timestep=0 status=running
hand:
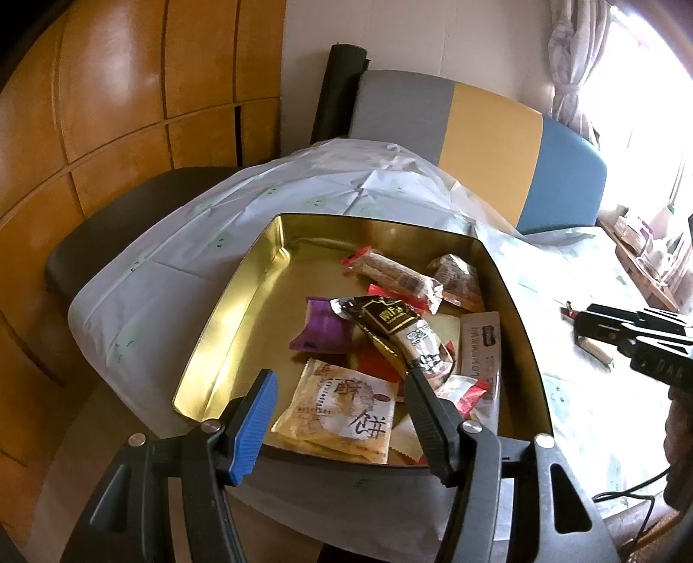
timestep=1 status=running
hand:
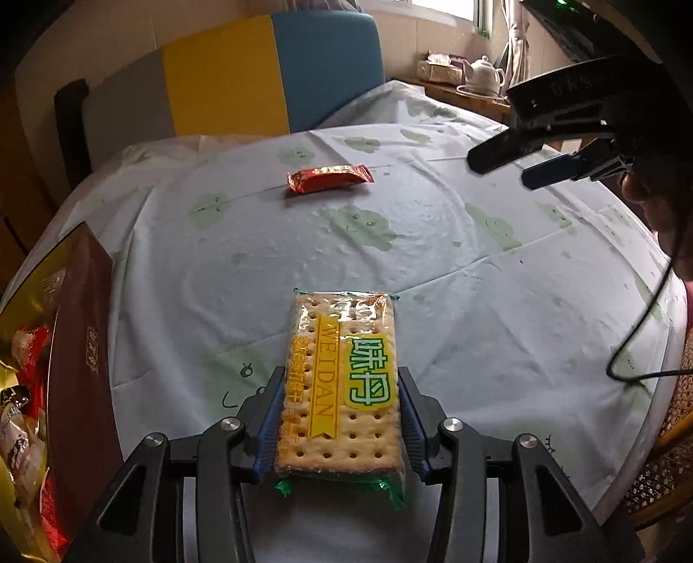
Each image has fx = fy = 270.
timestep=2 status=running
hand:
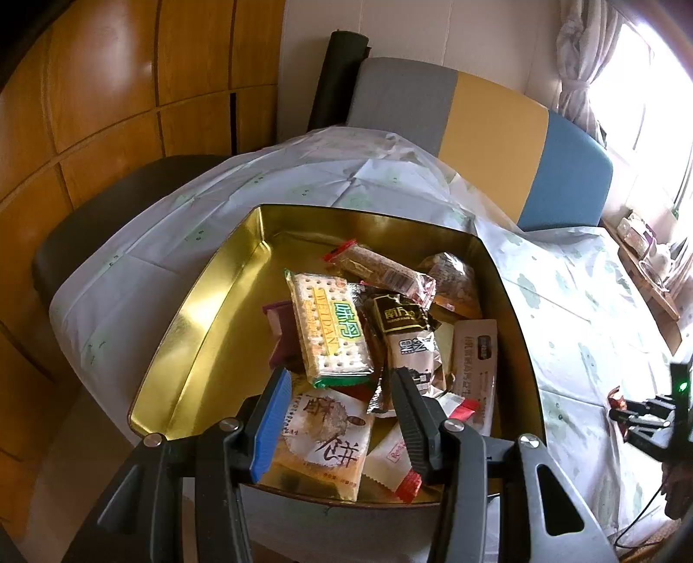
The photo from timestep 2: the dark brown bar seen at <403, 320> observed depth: 19.5 centimeters
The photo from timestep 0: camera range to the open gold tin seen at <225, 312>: 22.5 centimeters
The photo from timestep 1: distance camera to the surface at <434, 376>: 12.5 centimeters
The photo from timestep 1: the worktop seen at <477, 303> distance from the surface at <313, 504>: 14.4 centimeters
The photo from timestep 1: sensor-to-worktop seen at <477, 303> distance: 15.3 centimeters
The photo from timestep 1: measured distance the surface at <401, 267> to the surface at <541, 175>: 14.8 centimeters
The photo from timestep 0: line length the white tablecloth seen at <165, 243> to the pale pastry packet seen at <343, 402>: 37.8 centimeters
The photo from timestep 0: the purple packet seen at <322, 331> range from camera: 23.1 centimeters
